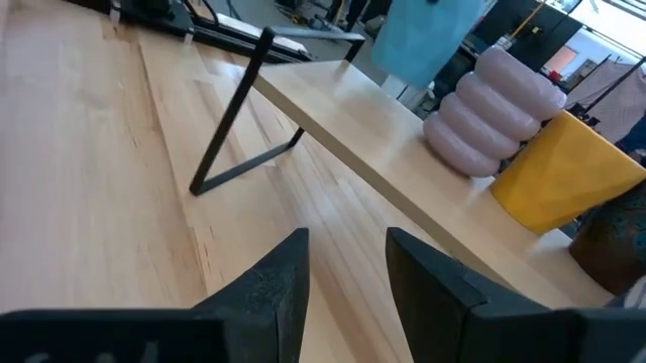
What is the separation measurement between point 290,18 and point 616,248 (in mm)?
4444

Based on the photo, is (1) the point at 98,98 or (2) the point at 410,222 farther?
(2) the point at 410,222

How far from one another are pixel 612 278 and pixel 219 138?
0.381m

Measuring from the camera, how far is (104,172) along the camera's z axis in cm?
29.3

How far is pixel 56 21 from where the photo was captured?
41.0 cm

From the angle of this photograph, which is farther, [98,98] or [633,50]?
[633,50]

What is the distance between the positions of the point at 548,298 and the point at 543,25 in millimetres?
2859

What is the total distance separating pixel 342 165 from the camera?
0.529m

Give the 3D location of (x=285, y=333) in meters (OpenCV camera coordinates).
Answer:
(-0.007, 0.030, 0.065)

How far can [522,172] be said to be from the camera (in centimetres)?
31.4

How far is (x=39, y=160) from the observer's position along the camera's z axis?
10.59 inches

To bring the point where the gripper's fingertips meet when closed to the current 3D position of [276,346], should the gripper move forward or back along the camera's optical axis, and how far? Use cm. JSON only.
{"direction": "back", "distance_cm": 5.1}

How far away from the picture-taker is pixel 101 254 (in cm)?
24.3

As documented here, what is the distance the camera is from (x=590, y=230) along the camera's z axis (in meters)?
0.313

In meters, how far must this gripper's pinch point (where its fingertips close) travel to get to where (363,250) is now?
0.306

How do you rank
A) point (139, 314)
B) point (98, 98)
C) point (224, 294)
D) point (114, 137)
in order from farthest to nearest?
point (98, 98), point (114, 137), point (224, 294), point (139, 314)

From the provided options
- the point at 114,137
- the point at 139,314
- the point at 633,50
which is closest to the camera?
the point at 139,314

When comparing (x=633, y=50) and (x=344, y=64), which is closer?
(x=344, y=64)

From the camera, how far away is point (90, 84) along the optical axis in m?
0.364

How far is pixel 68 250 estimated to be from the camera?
233 mm

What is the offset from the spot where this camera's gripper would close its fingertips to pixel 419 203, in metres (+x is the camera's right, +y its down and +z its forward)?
(0.062, -0.004, 0.131)

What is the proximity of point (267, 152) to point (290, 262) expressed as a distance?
0.375 metres

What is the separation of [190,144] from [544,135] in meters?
0.368

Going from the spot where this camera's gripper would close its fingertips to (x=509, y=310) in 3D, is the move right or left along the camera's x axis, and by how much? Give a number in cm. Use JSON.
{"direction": "right", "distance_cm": 2.3}

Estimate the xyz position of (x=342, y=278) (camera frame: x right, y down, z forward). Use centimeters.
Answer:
(2.4, 10.3, 35.3)

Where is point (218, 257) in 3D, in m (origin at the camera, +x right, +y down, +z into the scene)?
(-0.091, 0.066, 0.293)

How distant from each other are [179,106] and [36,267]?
25.5 centimetres
